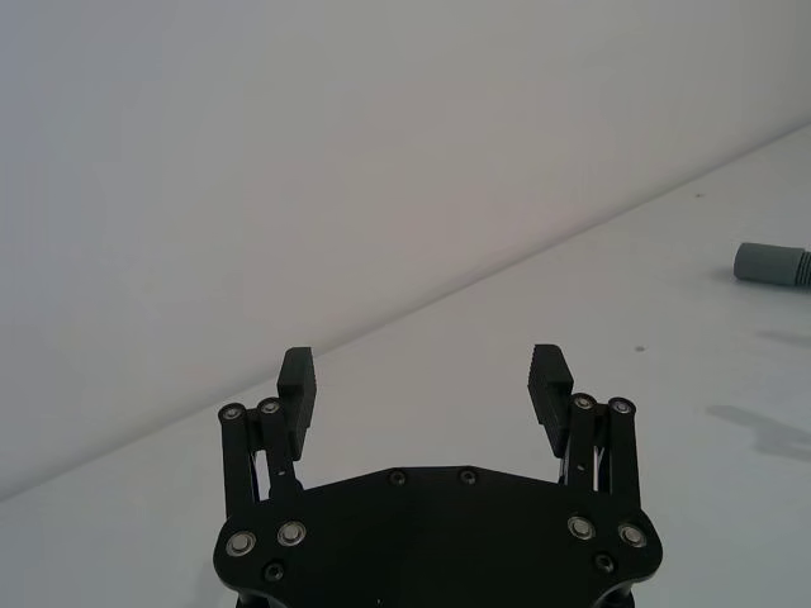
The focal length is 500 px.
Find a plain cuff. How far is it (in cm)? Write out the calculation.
Location: (772, 265)
Edges: (771, 285), (775, 246)
Size in the image = √((775 - 771)² + (285 - 246)²) = 39 px
Actual size ≈ 3.0 cm
Distance from the camera = focal length × actual size / size in the image = 500 × 3.0 / 39 = 38.5 cm
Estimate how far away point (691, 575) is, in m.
0.21
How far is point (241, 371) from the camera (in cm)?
42.0
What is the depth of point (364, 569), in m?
0.09
